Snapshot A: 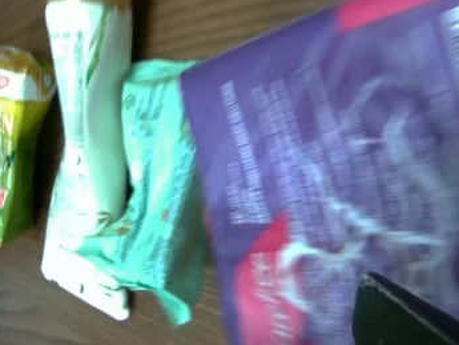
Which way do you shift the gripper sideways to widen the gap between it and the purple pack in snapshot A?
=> Left.
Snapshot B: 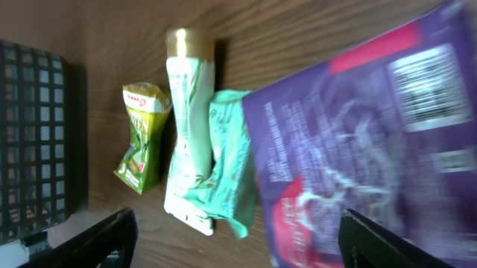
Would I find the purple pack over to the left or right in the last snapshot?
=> Right.
